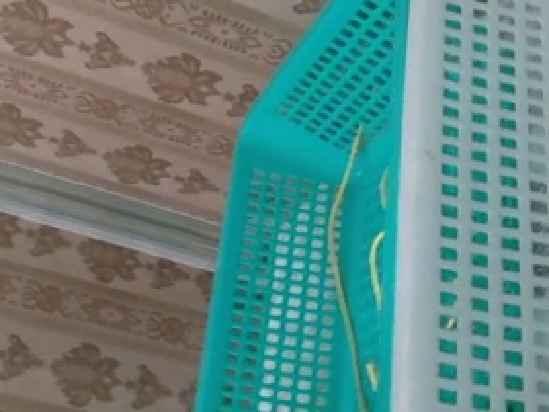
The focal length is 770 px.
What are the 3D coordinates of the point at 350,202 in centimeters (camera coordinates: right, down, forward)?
(6.1, -0.3, 63.0)

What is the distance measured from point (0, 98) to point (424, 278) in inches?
20.73

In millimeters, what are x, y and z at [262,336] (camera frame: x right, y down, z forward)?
(-9, 99, 570)

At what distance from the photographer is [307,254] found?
61.0 cm

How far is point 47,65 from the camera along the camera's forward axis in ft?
2.218

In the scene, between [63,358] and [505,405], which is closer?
[505,405]

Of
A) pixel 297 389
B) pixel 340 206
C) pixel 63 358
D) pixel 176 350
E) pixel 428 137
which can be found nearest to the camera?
pixel 428 137

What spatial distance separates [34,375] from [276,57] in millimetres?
384

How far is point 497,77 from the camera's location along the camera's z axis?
380mm

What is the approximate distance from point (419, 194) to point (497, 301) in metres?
0.057

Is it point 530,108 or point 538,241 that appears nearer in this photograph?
point 538,241

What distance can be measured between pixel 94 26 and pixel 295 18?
0.547ft

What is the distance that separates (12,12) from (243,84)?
0.203 meters

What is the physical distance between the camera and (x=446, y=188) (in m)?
0.349

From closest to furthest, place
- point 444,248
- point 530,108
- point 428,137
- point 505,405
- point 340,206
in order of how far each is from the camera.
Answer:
point 505,405 → point 444,248 → point 428,137 → point 530,108 → point 340,206

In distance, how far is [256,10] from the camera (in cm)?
61.3

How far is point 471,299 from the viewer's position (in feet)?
1.059

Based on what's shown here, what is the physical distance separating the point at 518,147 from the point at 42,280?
22.06 inches

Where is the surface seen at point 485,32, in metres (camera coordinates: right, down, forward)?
(0.105, -0.086, 0.394)

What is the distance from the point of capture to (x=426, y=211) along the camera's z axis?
0.338 metres

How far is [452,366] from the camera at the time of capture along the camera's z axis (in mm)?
308

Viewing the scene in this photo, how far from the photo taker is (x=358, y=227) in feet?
2.030
